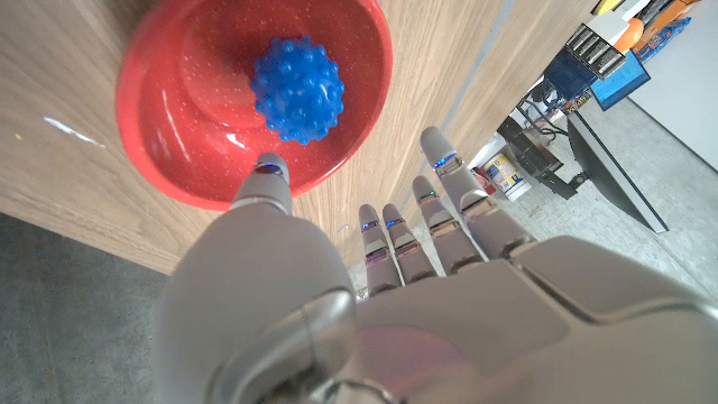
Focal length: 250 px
estimated depth of the red bowl at pixel [168, 157] = 0.150 metres
estimated depth of the blue knobbly stress ball at pixel [296, 89] = 0.137 metres
estimated depth of pixel [273, 91] = 0.137 metres
estimated depth of pixel [365, 62] = 0.176 metres
estimated depth of pixel [65, 200] = 0.172 metres
estimated depth of pixel [144, 182] = 0.195 metres
lens-to-pixel [199, 116] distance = 0.173 metres
pixel [100, 213] z distance from camera = 0.195 metres
